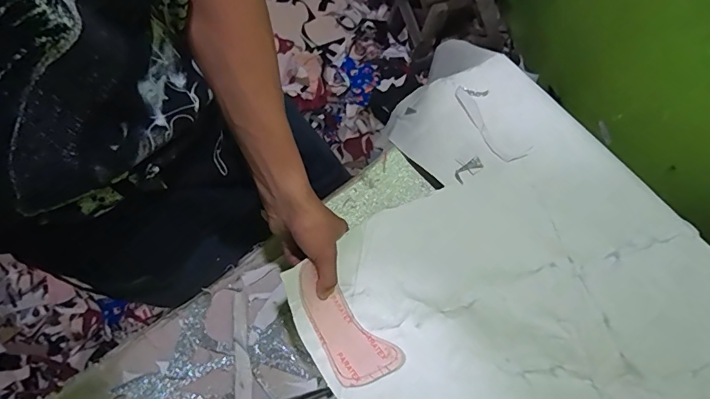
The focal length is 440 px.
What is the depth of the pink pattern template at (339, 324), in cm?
50.0
